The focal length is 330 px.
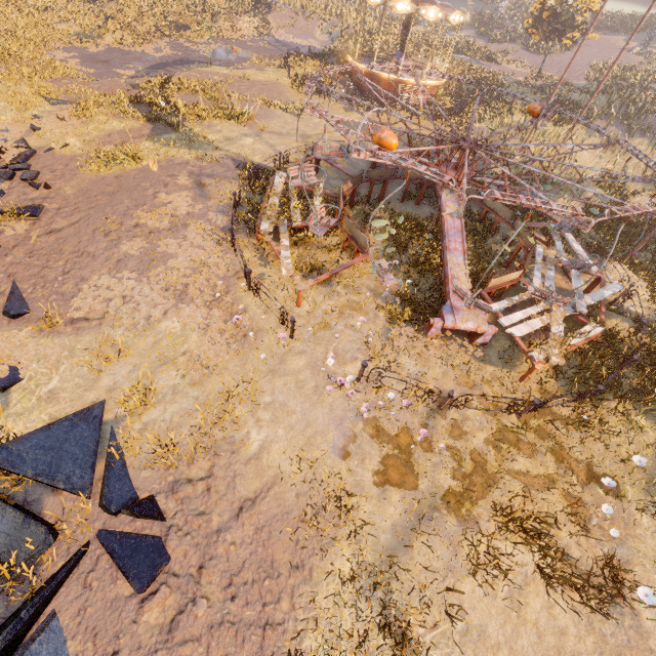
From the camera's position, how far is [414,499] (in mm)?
5965

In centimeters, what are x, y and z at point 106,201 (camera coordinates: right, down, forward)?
(-750, -428, 1108)

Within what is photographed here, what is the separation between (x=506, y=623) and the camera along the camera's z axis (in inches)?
210

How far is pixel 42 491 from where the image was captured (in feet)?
18.7

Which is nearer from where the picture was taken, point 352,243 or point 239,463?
point 239,463

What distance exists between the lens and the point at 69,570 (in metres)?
5.04

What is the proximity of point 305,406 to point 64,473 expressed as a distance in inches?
174

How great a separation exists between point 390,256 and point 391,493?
24.4 ft

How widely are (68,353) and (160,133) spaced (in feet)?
38.8

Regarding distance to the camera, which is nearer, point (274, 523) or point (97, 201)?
point (274, 523)

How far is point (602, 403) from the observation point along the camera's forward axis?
8.20 meters

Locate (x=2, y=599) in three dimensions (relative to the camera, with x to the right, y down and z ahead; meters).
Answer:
(-4.75, 3.96, 4.79)

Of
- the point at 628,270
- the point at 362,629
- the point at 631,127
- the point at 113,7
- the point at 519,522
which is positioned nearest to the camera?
the point at 362,629

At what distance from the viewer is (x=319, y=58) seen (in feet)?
82.1

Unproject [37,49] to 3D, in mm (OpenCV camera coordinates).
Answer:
(-18009, -17247, 20328)

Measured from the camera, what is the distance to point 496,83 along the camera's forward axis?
2853 cm

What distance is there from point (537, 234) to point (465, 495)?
1310 cm

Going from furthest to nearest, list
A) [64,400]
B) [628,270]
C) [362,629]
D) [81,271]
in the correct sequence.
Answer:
[628,270], [81,271], [64,400], [362,629]

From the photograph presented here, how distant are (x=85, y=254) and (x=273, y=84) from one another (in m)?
19.2

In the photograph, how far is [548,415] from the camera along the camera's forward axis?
803 centimetres

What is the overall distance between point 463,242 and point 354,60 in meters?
22.2

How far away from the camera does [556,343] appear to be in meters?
8.23

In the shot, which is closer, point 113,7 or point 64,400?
point 64,400
